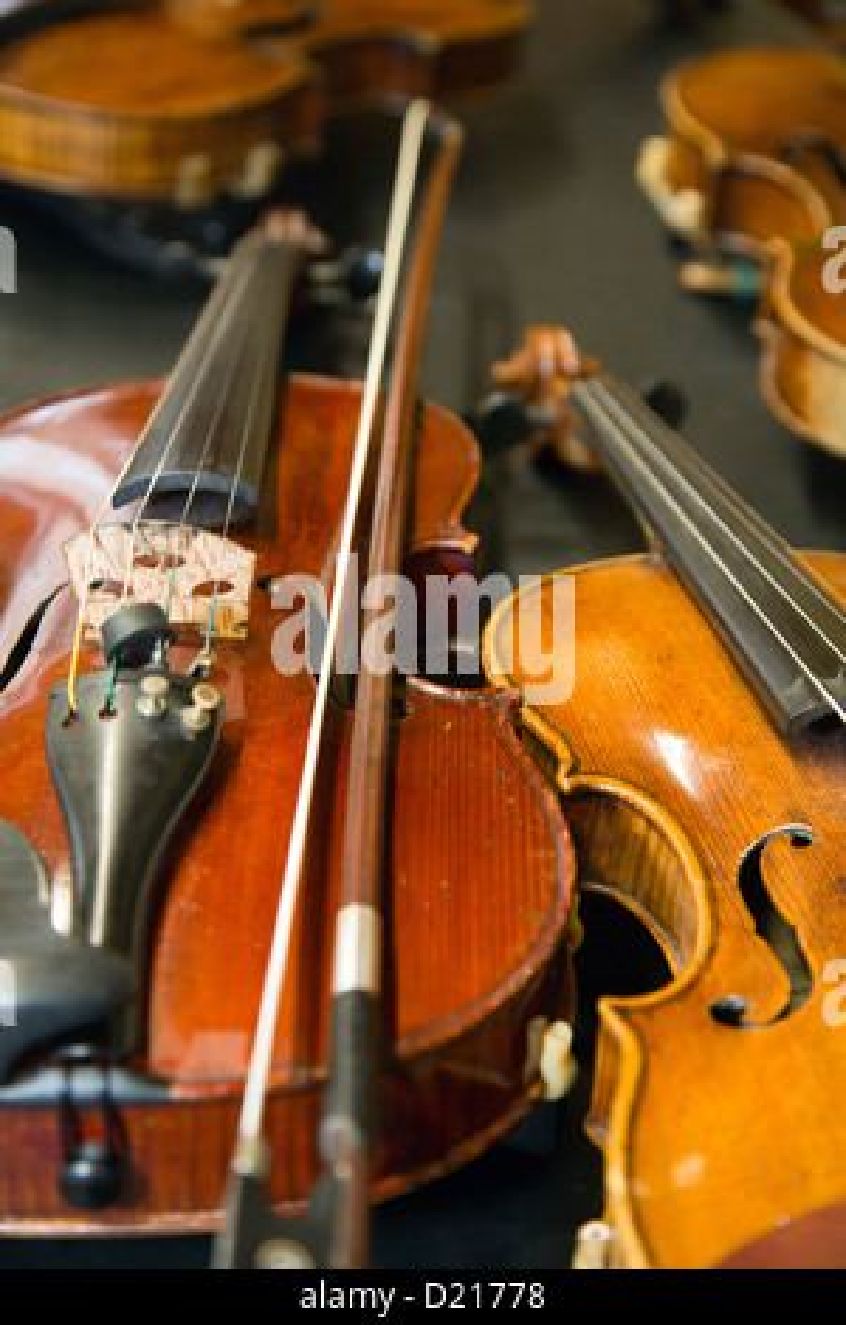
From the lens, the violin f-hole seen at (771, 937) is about 52 centimeters away.
